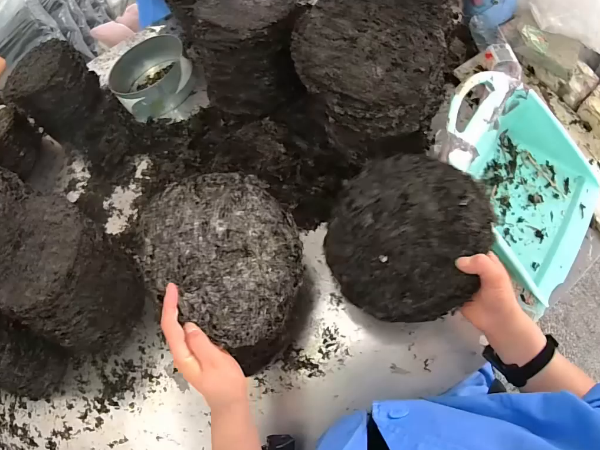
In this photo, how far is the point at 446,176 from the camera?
403 millimetres

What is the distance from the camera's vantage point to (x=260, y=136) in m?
0.633

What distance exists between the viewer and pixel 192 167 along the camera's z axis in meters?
0.645

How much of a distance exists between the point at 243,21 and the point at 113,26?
1.081 meters

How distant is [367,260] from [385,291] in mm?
43

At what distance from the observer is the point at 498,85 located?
1.470 ft

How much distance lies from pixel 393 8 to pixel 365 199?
0.905ft

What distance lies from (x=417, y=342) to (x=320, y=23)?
0.473 meters

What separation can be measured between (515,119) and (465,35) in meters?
0.283

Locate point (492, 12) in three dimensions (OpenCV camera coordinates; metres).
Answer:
(0.436, -0.440, 0.610)

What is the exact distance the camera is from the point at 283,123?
67.1 cm

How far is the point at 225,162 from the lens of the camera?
2.036ft

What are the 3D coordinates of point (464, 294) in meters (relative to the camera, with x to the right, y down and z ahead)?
(0.183, 0.080, 0.372)

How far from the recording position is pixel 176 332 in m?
0.339

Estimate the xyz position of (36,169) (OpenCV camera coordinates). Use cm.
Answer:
(-71.1, -13.7, 79.4)

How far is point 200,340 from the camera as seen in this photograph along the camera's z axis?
342 mm

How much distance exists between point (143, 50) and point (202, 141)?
0.389 metres

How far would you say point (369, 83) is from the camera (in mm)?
431
